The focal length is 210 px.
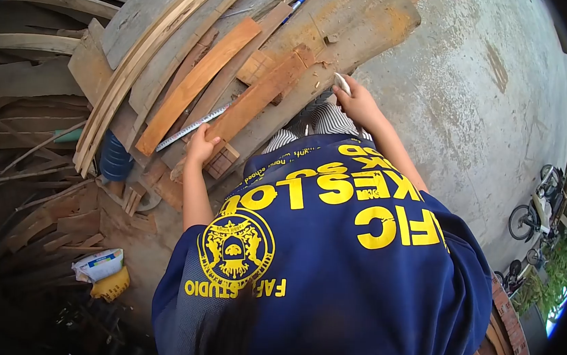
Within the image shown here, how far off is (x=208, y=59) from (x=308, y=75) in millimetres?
306

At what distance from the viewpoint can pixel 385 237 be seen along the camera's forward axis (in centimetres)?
16.4

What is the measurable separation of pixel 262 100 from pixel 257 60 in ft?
0.41

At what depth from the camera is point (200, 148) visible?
49.9 centimetres

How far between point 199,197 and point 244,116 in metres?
0.25

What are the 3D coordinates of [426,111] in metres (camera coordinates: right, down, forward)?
(1.062, -0.473, 1.230)

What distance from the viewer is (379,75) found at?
115.1cm

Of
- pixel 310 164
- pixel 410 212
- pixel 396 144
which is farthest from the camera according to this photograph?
pixel 396 144

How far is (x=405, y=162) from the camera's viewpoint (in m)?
0.34

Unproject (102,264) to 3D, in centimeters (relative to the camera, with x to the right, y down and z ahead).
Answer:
(-210.7, 106.8, 162.0)

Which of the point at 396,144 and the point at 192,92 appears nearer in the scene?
the point at 396,144

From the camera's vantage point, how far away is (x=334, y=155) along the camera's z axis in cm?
28.6

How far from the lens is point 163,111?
54.1 cm

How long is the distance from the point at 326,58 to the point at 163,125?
541 mm

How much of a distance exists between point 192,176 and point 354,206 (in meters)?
0.39

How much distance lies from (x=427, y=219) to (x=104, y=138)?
1.63m

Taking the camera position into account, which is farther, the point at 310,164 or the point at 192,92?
the point at 192,92

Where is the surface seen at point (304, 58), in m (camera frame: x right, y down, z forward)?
(0.061, -0.316, 0.495)

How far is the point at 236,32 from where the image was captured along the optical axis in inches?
19.57

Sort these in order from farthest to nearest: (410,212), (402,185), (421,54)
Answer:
(421,54), (402,185), (410,212)

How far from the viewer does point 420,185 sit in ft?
1.10

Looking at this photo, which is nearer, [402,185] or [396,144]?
[402,185]

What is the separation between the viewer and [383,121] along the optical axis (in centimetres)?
34.8
